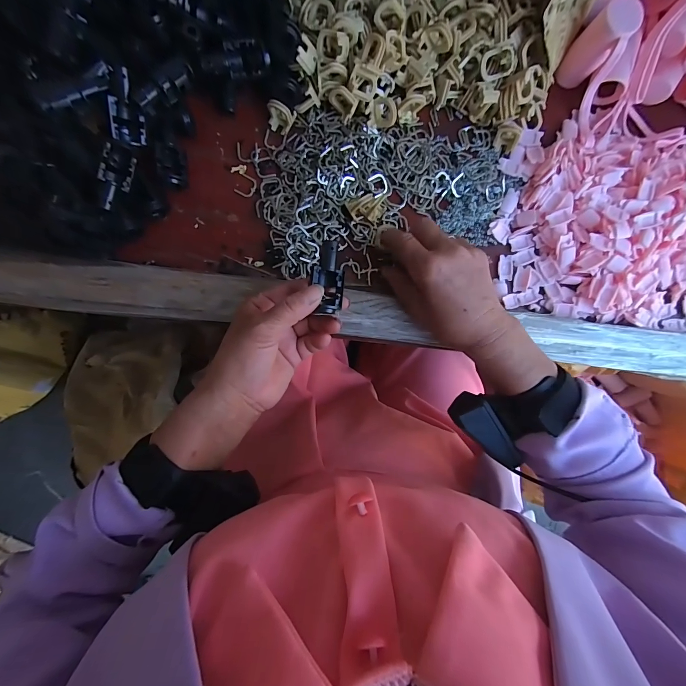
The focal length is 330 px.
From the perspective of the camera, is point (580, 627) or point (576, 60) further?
point (576, 60)

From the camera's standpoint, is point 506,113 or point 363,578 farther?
point 506,113

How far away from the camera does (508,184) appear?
313 millimetres

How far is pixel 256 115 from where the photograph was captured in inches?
11.91

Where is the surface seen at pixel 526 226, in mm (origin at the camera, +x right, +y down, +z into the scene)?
(174, -111, 314)

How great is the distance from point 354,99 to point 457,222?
141 millimetres

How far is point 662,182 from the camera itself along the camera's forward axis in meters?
0.30

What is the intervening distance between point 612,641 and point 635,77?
0.43m

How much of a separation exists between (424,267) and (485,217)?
0.12m

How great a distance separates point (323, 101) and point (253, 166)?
0.09 metres

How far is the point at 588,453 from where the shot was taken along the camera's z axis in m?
0.24

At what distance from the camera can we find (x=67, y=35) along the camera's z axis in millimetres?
249

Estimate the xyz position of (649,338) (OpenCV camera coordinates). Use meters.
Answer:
(0.295, -0.005, 0.318)

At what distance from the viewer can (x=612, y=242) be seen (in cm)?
29.9

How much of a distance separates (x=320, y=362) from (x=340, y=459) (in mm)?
144

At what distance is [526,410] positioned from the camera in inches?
10.34

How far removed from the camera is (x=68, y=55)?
0.838 feet

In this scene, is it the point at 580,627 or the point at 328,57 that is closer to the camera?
the point at 580,627

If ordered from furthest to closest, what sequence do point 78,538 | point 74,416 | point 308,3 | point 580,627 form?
point 74,416
point 308,3
point 78,538
point 580,627

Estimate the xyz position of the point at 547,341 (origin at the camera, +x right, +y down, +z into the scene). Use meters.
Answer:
(0.192, -0.002, 0.311)

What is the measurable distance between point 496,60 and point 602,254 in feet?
0.64

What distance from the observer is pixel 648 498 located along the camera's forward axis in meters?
0.23

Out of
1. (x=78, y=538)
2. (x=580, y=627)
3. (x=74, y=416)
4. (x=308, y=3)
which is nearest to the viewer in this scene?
(x=580, y=627)
